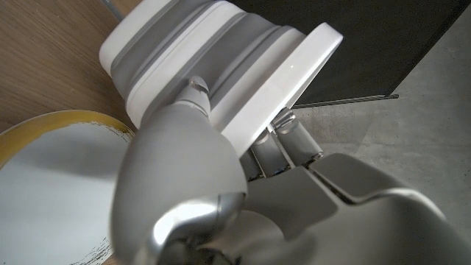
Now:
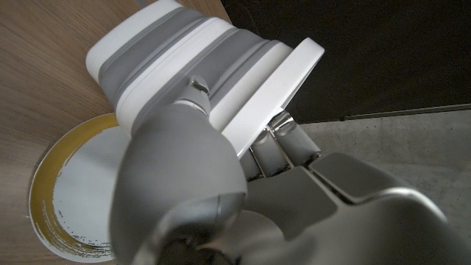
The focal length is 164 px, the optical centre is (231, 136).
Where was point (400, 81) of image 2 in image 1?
[326, 79]
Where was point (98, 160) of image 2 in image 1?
[39, 172]
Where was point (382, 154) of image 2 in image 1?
[313, 137]
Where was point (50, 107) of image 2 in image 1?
out of view
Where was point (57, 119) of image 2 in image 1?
out of view
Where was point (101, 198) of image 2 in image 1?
[49, 217]
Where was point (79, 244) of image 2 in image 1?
out of view
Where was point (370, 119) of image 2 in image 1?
[305, 109]
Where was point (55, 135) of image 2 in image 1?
out of view
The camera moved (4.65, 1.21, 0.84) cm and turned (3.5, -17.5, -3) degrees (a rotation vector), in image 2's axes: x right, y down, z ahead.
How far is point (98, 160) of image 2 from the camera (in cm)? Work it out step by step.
In image 1: (39, 172)
Lens distortion: small
Corrected for the turn = (39, 172) rotated by (-3.5, 17.5, 3) degrees = (126, 166)
Parallax in x = 126 - 98 = 28 px
Pixels from centre = 126 - 231 = -105 px
Depth = (focal length * move right - pixels from centre * move ahead) / parallax = (164 * 4.65 - (-105) * 0.84) / 28 = (762.6 - (-88.2)) / 28 = 850.8 / 28 = 30.4 cm
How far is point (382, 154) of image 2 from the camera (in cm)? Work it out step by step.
In image 1: (313, 137)
Lens distortion: small
Corrected for the turn = (313, 137) rotated by (-3.5, 17.5, 3) degrees = (390, 156)
Parallax in x = 390 - 382 = 8 px, too small to triangulate
Depth by eye ~ 85.6 cm
